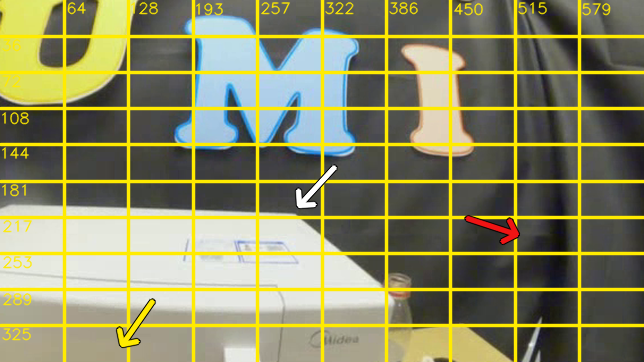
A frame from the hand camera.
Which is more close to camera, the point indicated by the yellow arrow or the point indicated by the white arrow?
The point indicated by the yellow arrow
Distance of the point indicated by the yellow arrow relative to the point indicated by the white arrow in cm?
Approx. 57.7 cm
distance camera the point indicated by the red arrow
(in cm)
Approx. 88.9 cm
